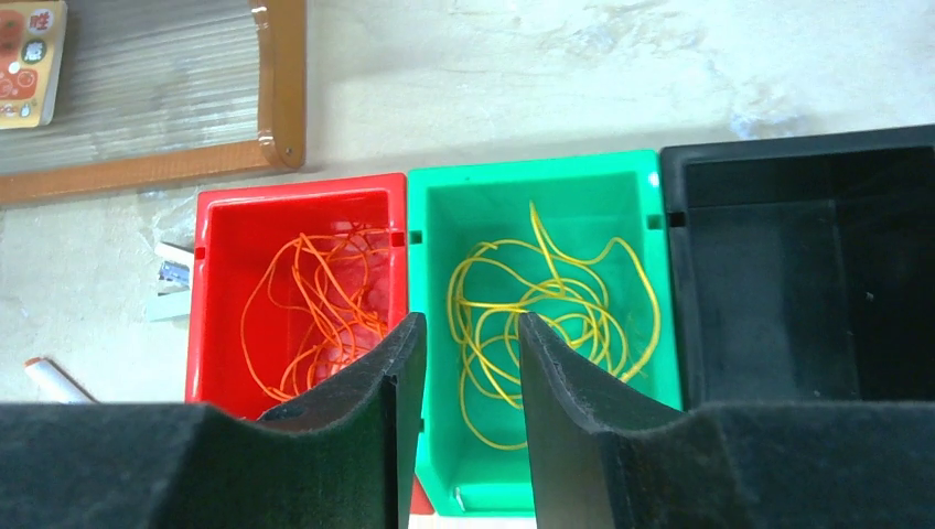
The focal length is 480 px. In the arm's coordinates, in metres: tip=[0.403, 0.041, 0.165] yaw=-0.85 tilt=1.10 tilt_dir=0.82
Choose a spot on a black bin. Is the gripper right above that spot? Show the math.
Black bin: pixel (799, 219)
Spot straight below the gripper: (520, 342)
Gap right in the picture ≈ 0.164 m
Gap up in the picture ≈ 0.068 m
Picture right, in the arm's axes = (cos(yaw), sin(yaw)) = (cos(-0.85), sin(-0.85)) = (0.660, -0.751)
Picture up, in the arm's axes = (-sin(yaw), cos(yaw)) = (0.751, 0.660)
Move = gap right × picture right + gap up × picture up = 0.164 × (0.660, -0.751) + 0.068 × (0.751, 0.660) = (0.159, -0.078) m
New position = tip + move = (0.403, 0.041) + (0.159, -0.078) = (0.562, -0.037) m
Distance to move = √(0.159² + (-0.078)²) = 0.177 m
Lined up (within 0.02 m)? 0.177 ≥ 0.02, so no
